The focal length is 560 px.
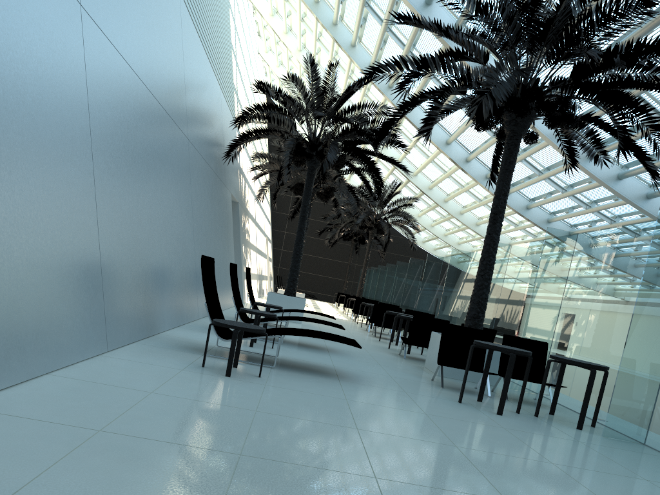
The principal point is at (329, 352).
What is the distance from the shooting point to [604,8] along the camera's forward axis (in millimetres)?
8292

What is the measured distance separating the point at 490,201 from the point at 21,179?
832 inches

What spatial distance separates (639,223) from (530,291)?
10.3 ft

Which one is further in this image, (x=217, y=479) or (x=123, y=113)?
(x=123, y=113)

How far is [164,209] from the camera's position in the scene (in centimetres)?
826

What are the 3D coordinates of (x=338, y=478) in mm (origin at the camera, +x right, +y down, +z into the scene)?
(50, 729, 3239)

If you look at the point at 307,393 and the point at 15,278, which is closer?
the point at 15,278

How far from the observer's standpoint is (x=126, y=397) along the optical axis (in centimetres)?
409

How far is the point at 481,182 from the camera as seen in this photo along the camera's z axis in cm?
2068

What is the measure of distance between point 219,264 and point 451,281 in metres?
5.92

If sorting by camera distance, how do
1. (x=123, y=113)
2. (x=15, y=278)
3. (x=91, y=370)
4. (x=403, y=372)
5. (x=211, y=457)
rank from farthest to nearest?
(x=403, y=372), (x=123, y=113), (x=91, y=370), (x=15, y=278), (x=211, y=457)

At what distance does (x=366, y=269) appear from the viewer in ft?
92.4

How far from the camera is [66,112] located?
15.9 feet

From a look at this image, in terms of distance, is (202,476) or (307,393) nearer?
(202,476)

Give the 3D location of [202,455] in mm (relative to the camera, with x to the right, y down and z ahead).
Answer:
(-724, 585, 3181)

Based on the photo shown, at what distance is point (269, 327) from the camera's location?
38.6 ft

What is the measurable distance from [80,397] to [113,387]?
0.46 metres

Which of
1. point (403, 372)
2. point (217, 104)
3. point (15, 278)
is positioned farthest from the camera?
point (217, 104)

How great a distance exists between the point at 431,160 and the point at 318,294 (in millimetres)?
17642

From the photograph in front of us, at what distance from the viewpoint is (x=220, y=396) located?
15.5ft

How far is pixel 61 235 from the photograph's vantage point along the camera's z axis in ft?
15.3

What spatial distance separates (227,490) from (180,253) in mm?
7111

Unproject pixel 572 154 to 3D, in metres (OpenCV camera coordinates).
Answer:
(4.62, -3.76, 10.69)
